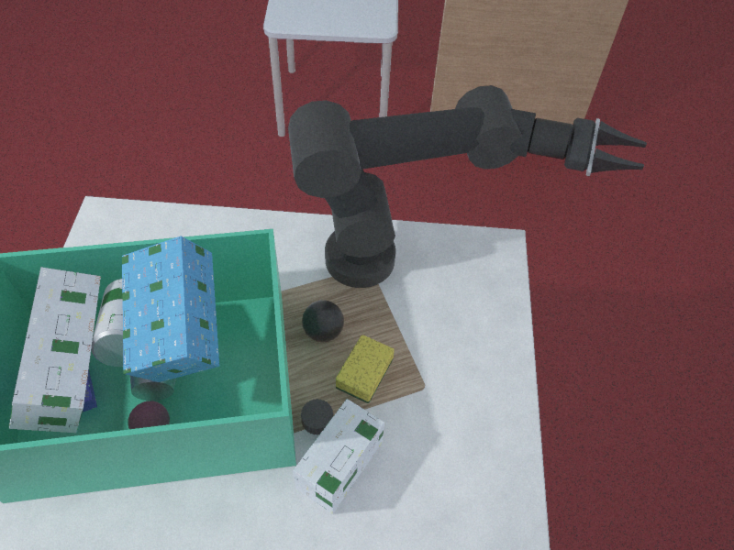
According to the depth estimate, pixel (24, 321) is 1.051 meters from the camera.
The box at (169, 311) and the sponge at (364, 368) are 0.314 meters apart.
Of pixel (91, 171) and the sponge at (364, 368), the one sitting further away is pixel (91, 171).
